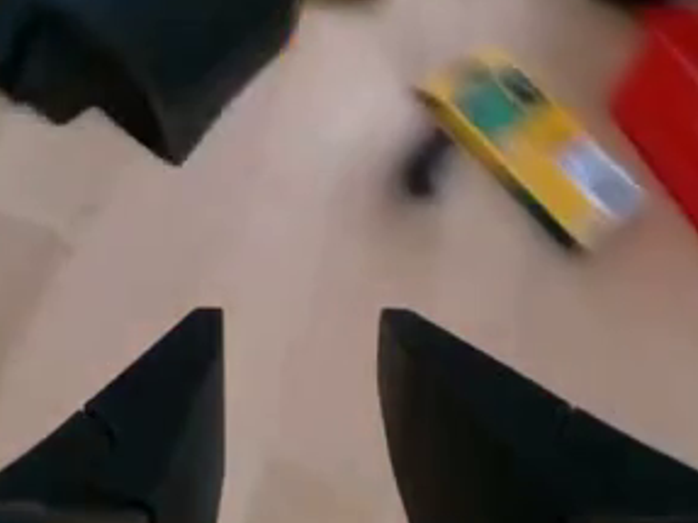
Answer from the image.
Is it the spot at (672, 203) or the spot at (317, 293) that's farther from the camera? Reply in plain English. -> Looks like the spot at (672, 203).
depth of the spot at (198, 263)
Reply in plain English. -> Its depth is about 30.4 cm.
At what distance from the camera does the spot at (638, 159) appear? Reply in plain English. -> Depth: 46.9 cm.
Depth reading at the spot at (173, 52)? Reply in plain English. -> About 9.2 cm from the camera.
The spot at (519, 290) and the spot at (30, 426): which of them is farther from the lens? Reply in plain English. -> The spot at (519, 290), I'd say.
